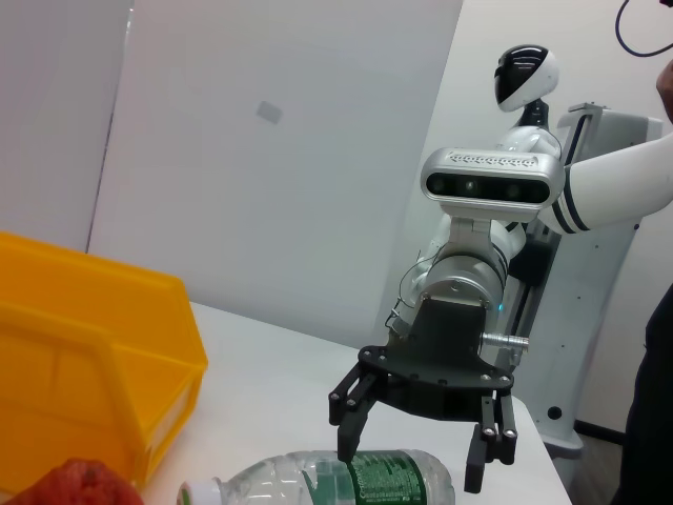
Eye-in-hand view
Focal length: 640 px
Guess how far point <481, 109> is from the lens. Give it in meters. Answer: 2.399 meters.
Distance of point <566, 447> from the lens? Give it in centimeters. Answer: 213.0 centimeters.
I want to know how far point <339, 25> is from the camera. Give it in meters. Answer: 0.801 meters.
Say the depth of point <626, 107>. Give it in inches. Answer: 93.0 inches.
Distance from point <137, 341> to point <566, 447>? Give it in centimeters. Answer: 197.0 centimeters.
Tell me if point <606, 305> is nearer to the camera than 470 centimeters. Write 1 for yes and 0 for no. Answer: 1
